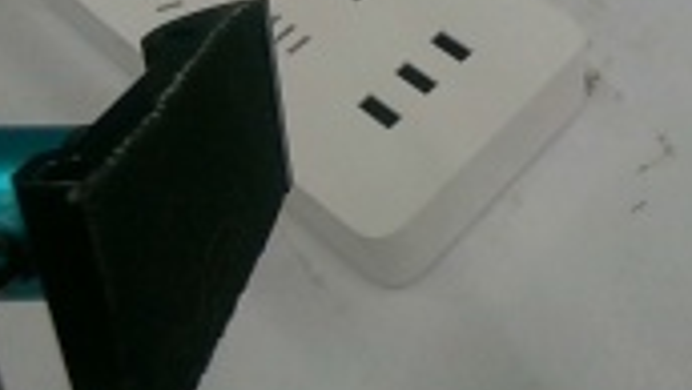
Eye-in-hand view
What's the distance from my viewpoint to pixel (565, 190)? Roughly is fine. The distance from the camera to pixel (565, 190) is 10 inches.
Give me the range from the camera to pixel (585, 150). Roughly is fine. From the lens, pixel (585, 150) is about 10 inches away.
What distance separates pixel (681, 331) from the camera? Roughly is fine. The picture puts pixel (681, 331) at a depth of 9 inches.
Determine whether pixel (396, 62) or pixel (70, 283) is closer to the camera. The nearer to the camera, of pixel (396, 62) and pixel (70, 283), is pixel (70, 283).
